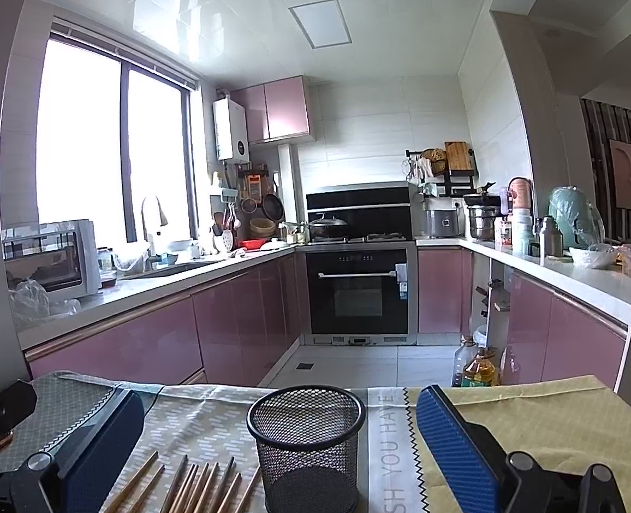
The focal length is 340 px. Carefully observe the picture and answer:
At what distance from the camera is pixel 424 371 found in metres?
1.987

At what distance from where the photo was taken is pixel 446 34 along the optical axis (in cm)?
189.9

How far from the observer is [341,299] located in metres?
2.532

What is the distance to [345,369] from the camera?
2136mm

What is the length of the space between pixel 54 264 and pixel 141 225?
3.701 feet

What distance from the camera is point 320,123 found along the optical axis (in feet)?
9.701

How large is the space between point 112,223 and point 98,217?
115 mm

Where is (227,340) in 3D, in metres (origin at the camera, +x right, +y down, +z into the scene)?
(-0.407, 0.389, 1.489)

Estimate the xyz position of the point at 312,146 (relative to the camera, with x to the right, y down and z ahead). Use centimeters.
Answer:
(-1.1, -102.0, 300.0)

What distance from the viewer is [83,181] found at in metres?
1.416

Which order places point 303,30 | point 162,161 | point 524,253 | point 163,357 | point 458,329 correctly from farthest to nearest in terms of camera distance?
point 458,329 > point 162,161 > point 303,30 > point 524,253 > point 163,357

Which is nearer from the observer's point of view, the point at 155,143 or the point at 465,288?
the point at 155,143

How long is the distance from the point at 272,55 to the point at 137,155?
1266 mm

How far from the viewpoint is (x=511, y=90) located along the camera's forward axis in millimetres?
1520

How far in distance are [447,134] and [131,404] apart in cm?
313.7

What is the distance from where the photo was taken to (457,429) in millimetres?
81

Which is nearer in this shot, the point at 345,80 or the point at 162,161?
the point at 162,161
